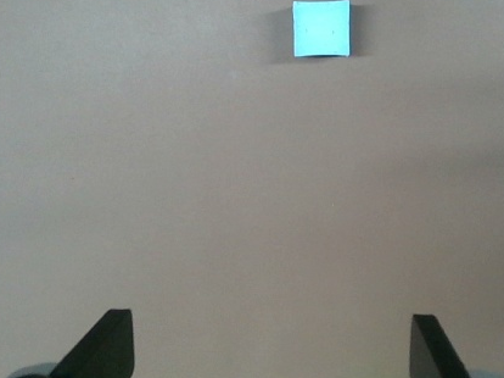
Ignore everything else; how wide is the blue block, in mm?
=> 60 mm.
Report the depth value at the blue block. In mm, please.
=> 511 mm.
